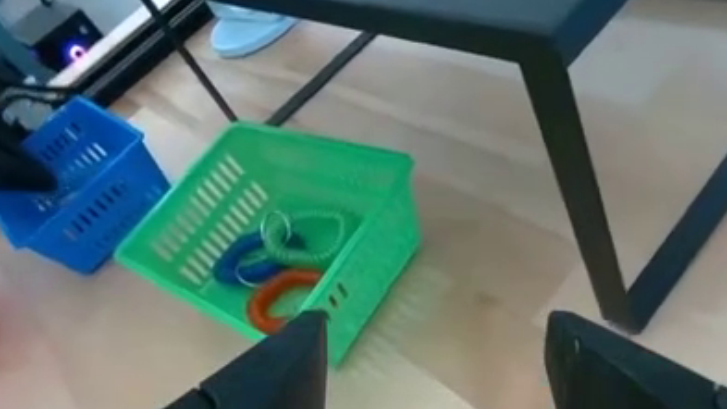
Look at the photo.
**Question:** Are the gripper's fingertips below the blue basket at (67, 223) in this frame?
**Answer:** yes

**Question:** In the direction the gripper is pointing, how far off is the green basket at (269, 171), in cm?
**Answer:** 28.4 centimeters

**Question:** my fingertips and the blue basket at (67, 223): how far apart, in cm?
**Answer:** 37.8 centimeters

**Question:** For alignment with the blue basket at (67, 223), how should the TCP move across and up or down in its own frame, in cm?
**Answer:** left 23.1 centimeters and down 8.0 centimeters

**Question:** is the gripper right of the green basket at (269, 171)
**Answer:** yes

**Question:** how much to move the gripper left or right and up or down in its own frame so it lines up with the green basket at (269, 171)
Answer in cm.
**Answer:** left 8.9 centimeters and down 4.2 centimeters

